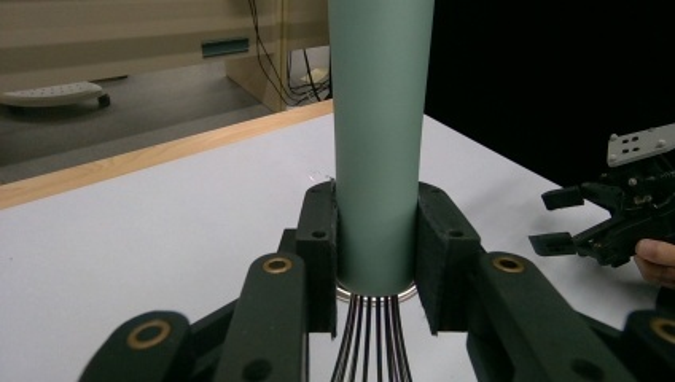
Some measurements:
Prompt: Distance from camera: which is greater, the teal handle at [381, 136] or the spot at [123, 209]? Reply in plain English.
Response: The farther one is the spot at [123, 209].

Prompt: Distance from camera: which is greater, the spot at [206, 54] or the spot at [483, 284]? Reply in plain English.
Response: The farther one is the spot at [206, 54].

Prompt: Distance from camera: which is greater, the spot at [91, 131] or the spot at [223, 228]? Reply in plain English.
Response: The farther one is the spot at [91, 131].

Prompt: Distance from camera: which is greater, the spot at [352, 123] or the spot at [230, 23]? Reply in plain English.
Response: The farther one is the spot at [230, 23].

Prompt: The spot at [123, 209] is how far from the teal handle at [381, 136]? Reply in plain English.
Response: Looks like 38.3 centimeters.

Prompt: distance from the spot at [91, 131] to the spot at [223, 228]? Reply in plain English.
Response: The distance is about 151.7 centimeters.

